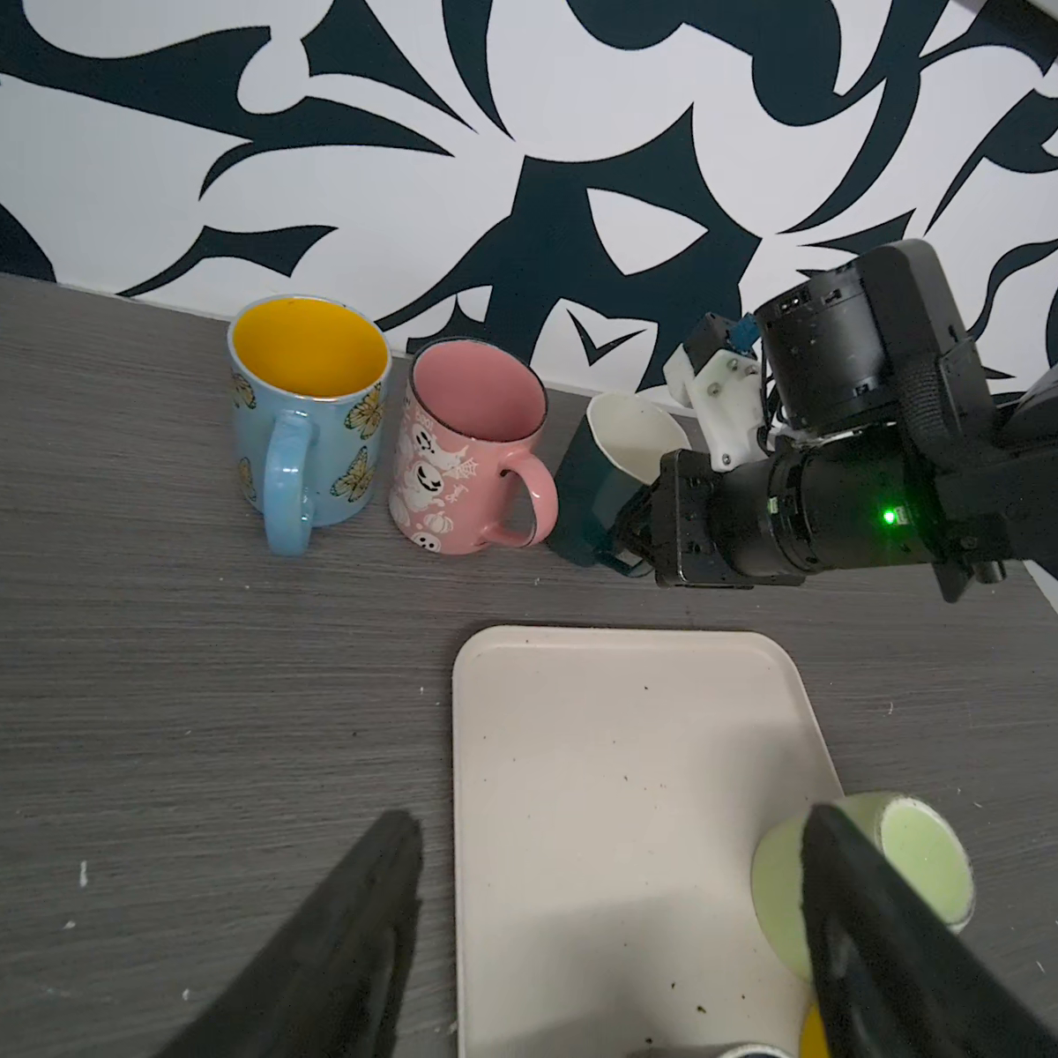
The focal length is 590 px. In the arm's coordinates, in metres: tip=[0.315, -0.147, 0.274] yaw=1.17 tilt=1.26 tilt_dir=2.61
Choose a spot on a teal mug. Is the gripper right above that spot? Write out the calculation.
Teal mug: pixel (309, 354)
Going straight down, the gripper lands at: (387, 1030)
Gap right in the image ≈ -0.129 m
Gap up in the image ≈ 0.295 m
Image right, in the arm's axes = (cos(yaw), sin(yaw)) = (cos(1.17), sin(1.17)) = (0.390, 0.921)
Image up, in the arm's axes = (-sin(yaw), cos(yaw)) = (-0.921, 0.390)
Move = gap right × image right + gap up × image up = -0.129 × (0.390, 0.921) + 0.295 × (-0.921, 0.390) = (-0.322, -0.004) m
Goal = tip + move = (0.315, -0.147) + (-0.322, -0.004) = (-0.007, -0.151) m
Length of the move = √((-0.322)² + (-0.004)²) = 0.322 m
Lined up (within 0.02 m)? 0.322 ≥ 0.02, so no
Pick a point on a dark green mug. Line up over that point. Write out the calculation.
Dark green mug: pixel (626, 431)
Going straight down, the gripper lands at: (387, 1030)
Gap right in the image ≈ 0.082 m
Gap up in the image ≈ 0.305 m
Image right, in the arm's axes = (cos(yaw), sin(yaw)) = (cos(1.17), sin(1.17)) = (0.390, 0.921)
Image up, in the arm's axes = (-sin(yaw), cos(yaw)) = (-0.921, 0.390)
Move = gap right × image right + gap up × image up = 0.082 × (0.390, 0.921) + 0.305 × (-0.921, 0.390) = (-0.249, 0.194) m
Goal = tip + move = (0.315, -0.147) + (-0.249, 0.194) = (0.066, 0.047) m
Length of the move = √((-0.249)² + 0.194²) = 0.316 m
Lined up before moving (within 0.02 m)? 0.316 ≥ 0.02, so no
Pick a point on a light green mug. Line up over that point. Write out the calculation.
Light green mug: pixel (909, 831)
Going straight down, the gripper lands at: (387, 1030)
Gap right in the image ≈ 0.232 m
Gap up in the image ≈ 0.069 m
Image right, in the arm's axes = (cos(yaw), sin(yaw)) = (cos(1.17), sin(1.17)) = (0.390, 0.921)
Image up, in the arm's axes = (-sin(yaw), cos(yaw)) = (-0.921, 0.390)
Move = gap right × image right + gap up × image up = 0.232 × (0.390, 0.921) + 0.069 × (-0.921, 0.390) = (0.027, 0.241) m
Goal = tip + move = (0.315, -0.147) + (0.027, 0.241) = (0.342, 0.094) m
Length of the move = √(0.027² + 0.241²) = 0.243 m
Lined up before moving (within 0.02 m)? 0.243 ≥ 0.02, so no
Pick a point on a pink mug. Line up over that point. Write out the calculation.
Pink mug: pixel (473, 413)
Going straight down, the gripper lands at: (387, 1030)
Gap right in the image ≈ -0.024 m (measured in the arm's xy plane; from this camera angle, the point appears right of the landing spot)
Gap up in the image ≈ 0.299 m
Image right, in the arm's axes = (cos(yaw), sin(yaw)) = (cos(1.17), sin(1.17)) = (0.390, 0.921)
Image up, in the arm's axes = (-sin(yaw), cos(yaw)) = (-0.921, 0.390)
Move = gap right × image right + gap up × image up = -0.024 × (0.390, 0.921) + 0.299 × (-0.921, 0.390) = (-0.285, 0.095) m
Goal = tip + move = (0.315, -0.147) + (-0.285, 0.095) = (0.030, -0.052) m
Length of the move = √((-0.285)² + 0.095²) = 0.300 m
Lined up before moving (within 0.02 m)? 0.300 ≥ 0.02, so no
